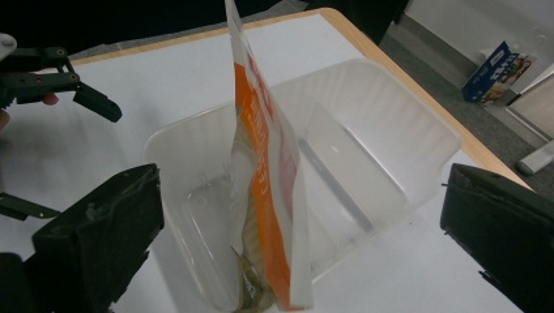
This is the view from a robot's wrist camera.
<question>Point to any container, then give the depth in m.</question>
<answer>(393, 131), 0.290 m</answer>
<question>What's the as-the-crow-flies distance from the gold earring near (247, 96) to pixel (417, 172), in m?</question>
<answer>no gold earring visible</answer>
